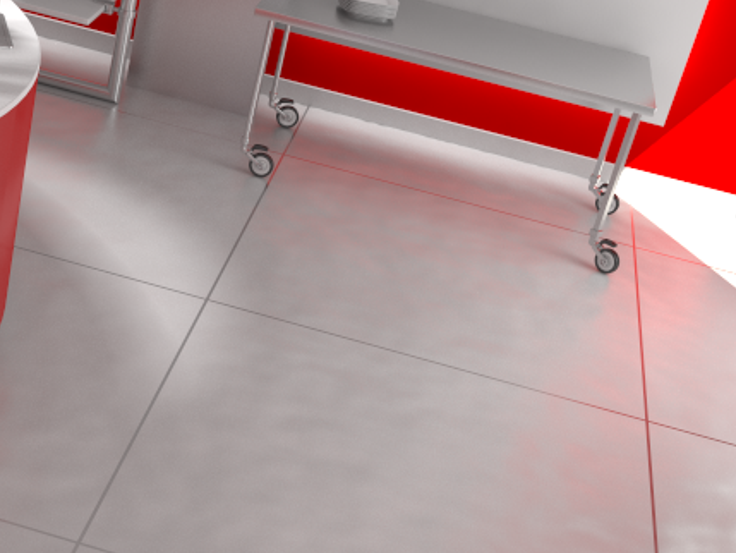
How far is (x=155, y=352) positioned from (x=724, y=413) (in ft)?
6.41

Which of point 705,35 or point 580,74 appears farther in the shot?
point 705,35

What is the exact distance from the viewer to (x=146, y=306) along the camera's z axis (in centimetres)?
496

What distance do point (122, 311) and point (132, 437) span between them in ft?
2.44

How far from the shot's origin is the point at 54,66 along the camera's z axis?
6.80 m

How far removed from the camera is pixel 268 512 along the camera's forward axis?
4.08 m

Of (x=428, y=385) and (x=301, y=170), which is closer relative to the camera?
(x=428, y=385)

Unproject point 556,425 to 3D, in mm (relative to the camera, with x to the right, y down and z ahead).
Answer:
(594, 474, 4915)

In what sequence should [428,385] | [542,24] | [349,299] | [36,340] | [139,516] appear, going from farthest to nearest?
[542,24] > [349,299] > [428,385] > [36,340] > [139,516]

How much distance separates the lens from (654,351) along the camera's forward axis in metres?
5.59

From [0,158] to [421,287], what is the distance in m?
2.06

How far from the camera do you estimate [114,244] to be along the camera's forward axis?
5.32 meters

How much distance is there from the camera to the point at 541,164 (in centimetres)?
708

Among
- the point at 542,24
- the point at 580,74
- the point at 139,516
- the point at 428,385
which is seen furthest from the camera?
the point at 542,24

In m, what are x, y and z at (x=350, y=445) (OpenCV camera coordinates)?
(-0.05, 0.50, 4.49)

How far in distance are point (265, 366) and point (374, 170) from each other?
1.94 meters

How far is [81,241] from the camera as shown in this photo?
17.3ft

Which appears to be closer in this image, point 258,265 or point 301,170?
point 258,265

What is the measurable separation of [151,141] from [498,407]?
6.93ft

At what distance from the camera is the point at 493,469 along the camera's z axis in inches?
180

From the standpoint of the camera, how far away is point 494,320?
18.1ft

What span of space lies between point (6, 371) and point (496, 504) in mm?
1476

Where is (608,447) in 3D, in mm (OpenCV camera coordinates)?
(747, 538, 4863)
